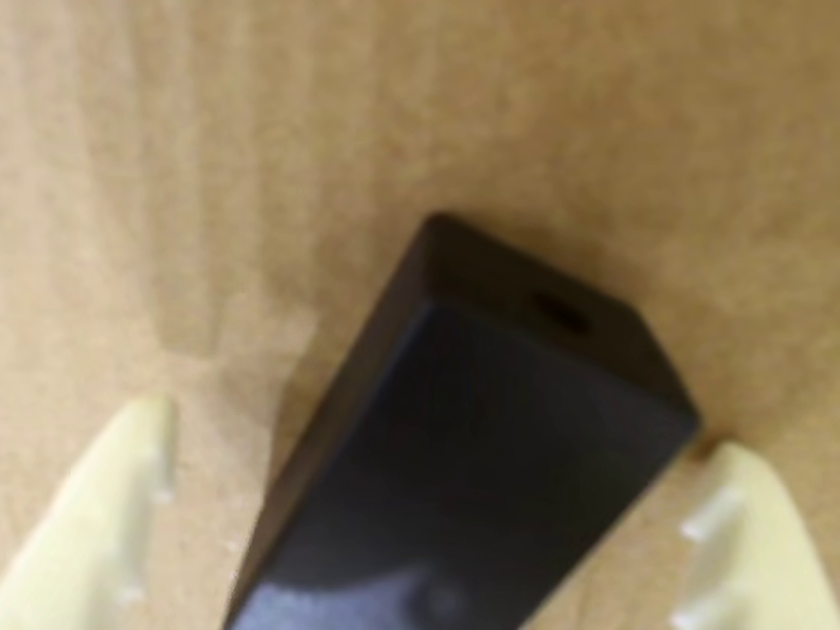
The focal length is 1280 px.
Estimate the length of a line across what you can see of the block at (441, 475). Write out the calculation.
Physical size ~ 2.6 cm
Edges: (321, 406), (583, 556)
Apparent size = sqrt((583 - 321)**2 + (556 - 406)**2) = 302 px
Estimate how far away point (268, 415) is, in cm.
12.2
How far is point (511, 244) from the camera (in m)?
0.111
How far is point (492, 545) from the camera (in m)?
0.106
